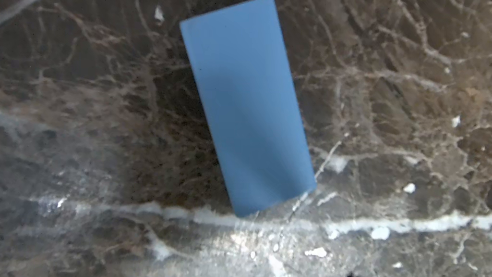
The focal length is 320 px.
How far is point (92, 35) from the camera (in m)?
0.102
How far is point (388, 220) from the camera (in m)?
0.131
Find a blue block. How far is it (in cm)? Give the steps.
Location: (235, 46)
Edges: (225, 8), (281, 202)
Size in the image = √((281 - 225)² + (202 - 8)²) = 202 px
Actual size ≈ 6.0 cm
Distance from the camera = focal length × actual size / size in the image = 320 × 6.0 / 202 = 9.5 cm
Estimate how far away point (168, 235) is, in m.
0.117
